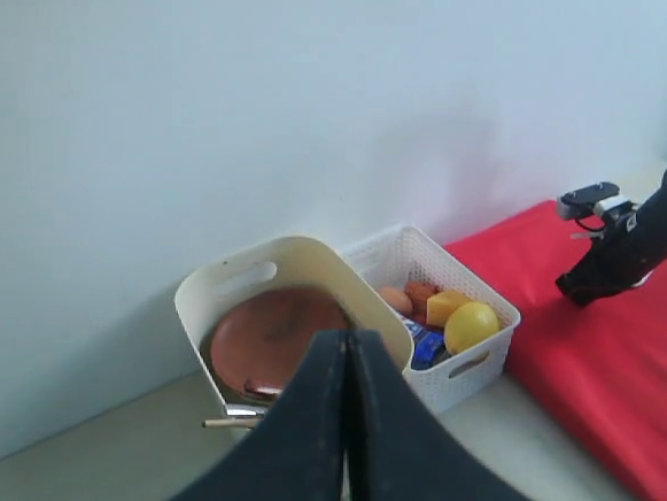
Question: How far off is pixel (115, 440) from whoever took this picture?
A) 64.1 cm B) 44.2 cm
Answer: A

Question: Depth check: which is nearer the camera, pixel (284, 228) or pixel (36, 47)?
A) pixel (284, 228) B) pixel (36, 47)
Answer: B

Question: does pixel (560, 298) sit further than 100 cm away from the lens
A) No B) Yes
Answer: A

Question: Is pixel (388, 171) less than 50 cm away from where the picture was taken?
A) No B) Yes
Answer: A

Question: does pixel (413, 131) sit closer to the lens than pixel (600, 423) does
A) No B) Yes
Answer: A

